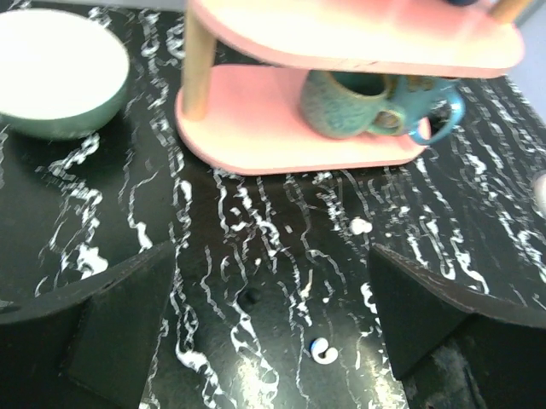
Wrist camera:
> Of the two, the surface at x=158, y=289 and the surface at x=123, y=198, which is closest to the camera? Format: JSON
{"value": "surface at x=158, y=289"}
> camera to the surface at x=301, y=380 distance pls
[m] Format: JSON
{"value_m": 0.339}
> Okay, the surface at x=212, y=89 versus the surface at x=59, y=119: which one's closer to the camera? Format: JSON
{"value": "surface at x=59, y=119"}
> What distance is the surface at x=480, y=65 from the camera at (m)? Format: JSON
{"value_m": 0.340}
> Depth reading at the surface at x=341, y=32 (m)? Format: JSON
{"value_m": 0.297}
